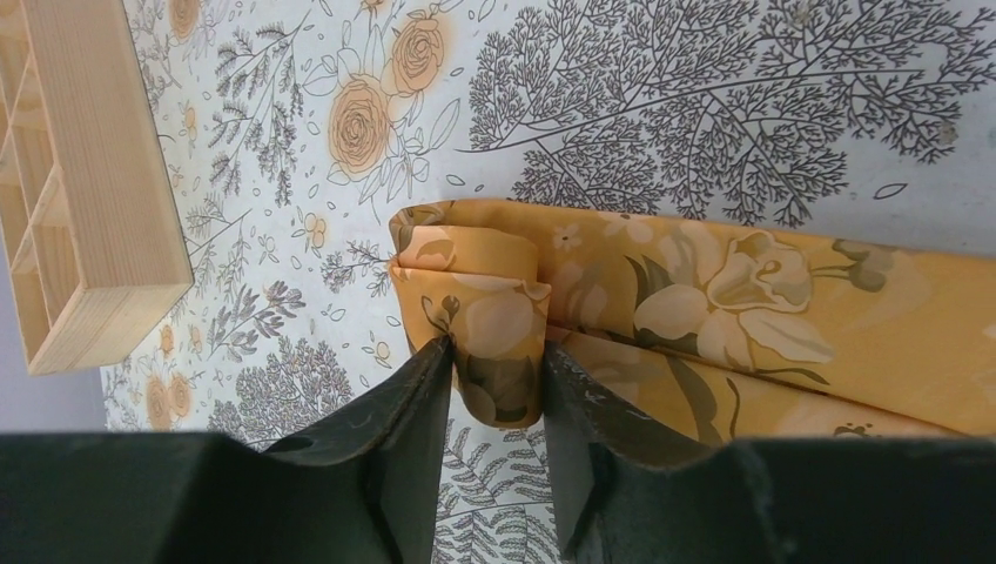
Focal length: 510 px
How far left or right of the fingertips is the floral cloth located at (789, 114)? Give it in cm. I'd say 7.0 cm right.
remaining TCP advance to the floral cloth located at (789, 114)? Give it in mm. Close to 25 mm.
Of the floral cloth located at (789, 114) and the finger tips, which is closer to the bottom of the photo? The finger tips are nearer the bottom of the photo than the floral cloth located at (789, 114).
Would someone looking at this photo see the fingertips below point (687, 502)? No.
